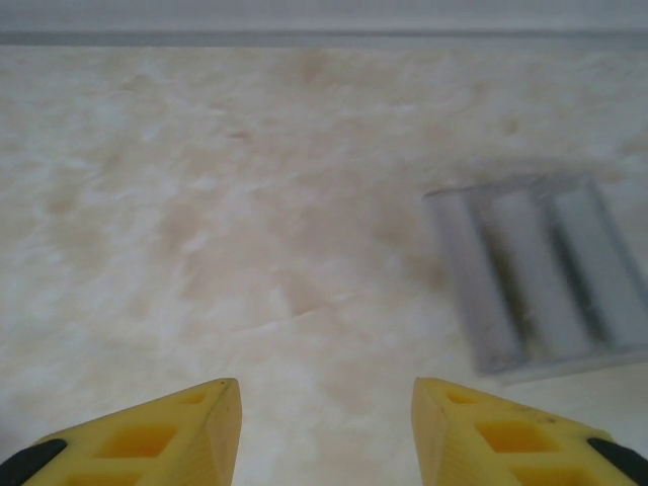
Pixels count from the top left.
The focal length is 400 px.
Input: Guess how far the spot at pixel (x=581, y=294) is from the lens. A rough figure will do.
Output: 20 cm
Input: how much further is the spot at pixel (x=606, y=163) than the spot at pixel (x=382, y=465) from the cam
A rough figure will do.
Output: 5 cm
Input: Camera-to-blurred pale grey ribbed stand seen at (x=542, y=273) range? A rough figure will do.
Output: 21 cm
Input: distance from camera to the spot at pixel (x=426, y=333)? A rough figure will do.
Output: 26 cm
